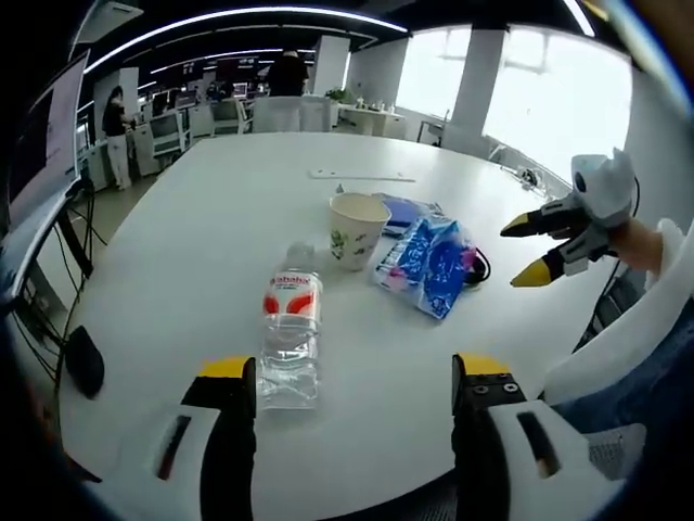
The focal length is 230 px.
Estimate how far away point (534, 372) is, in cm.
19.9
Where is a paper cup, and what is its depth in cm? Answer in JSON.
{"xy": [355, 241], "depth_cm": 26.2}
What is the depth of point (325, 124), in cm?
112.2
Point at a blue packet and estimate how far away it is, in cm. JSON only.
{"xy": [445, 257], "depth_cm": 29.7}
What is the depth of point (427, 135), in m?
2.795
